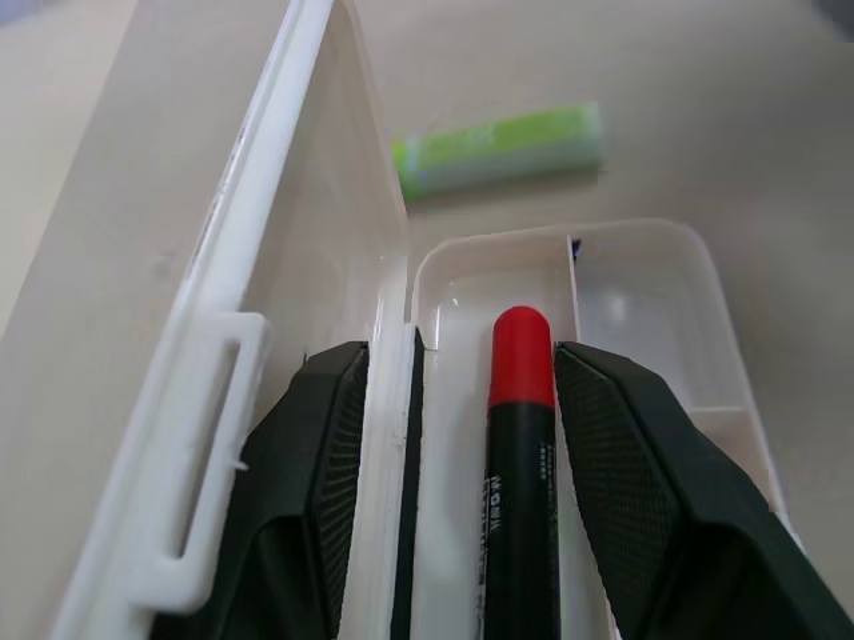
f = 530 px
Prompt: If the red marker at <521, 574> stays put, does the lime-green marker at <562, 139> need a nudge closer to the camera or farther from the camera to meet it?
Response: closer

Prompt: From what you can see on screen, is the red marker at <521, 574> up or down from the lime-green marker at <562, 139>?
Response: down

